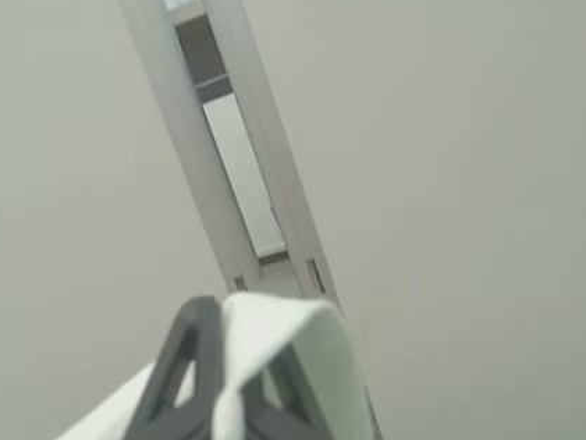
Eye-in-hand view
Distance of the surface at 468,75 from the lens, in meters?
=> 0.586 meters
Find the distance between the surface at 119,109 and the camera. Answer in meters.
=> 0.622 meters
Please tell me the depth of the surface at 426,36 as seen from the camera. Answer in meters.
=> 0.584 meters
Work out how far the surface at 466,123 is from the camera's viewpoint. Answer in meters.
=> 0.595 meters
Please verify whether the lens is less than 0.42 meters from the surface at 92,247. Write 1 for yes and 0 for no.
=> 0
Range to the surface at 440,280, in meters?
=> 0.629 meters
